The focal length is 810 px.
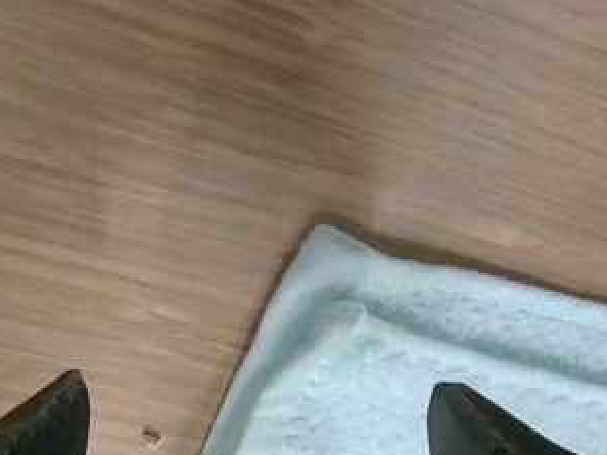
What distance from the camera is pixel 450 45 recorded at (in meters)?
0.152

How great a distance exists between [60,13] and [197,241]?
0.053 metres

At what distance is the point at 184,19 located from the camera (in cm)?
14.5

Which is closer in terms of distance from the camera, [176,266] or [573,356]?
[176,266]

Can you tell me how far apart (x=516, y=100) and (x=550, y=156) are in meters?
0.015

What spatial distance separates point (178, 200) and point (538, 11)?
0.077m

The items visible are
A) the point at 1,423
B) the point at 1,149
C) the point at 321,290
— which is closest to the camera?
the point at 1,423

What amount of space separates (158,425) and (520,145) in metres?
0.109

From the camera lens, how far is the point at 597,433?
0.685ft

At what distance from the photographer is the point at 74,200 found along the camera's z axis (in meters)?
0.162

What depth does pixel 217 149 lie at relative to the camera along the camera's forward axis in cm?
15.9

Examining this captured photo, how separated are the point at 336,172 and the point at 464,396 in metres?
0.055

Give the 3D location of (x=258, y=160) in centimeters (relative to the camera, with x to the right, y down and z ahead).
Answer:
(-0.9, -1.3, 16.1)

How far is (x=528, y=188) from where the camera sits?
17.0cm

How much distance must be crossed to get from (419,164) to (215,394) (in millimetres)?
76

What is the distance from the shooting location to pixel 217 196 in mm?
164

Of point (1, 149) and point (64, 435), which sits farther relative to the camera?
point (1, 149)

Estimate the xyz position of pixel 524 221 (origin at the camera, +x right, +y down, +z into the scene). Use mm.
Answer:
(47, -1, 174)

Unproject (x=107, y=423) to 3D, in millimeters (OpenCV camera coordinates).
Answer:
(-49, 49, 196)

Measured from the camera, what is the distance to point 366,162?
0.535ft

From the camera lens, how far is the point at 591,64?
6.14 inches

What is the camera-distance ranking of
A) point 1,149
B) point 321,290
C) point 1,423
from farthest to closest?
point 321,290 > point 1,149 > point 1,423

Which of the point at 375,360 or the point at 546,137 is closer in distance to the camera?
the point at 546,137
